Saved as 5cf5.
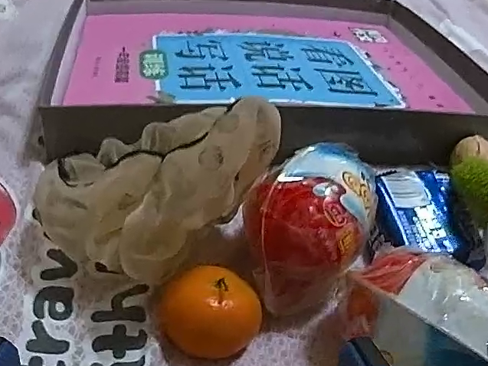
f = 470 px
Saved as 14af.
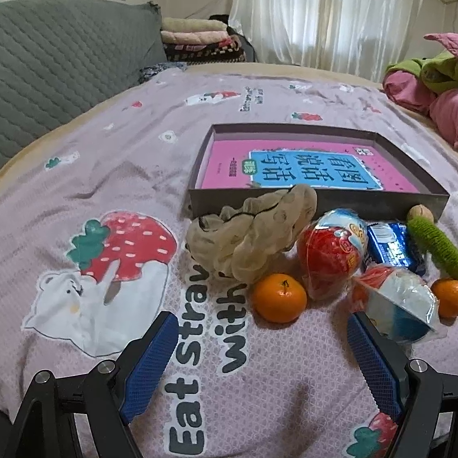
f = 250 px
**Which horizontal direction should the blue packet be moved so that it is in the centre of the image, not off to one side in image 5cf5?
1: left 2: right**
1

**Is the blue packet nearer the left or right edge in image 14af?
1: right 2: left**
1

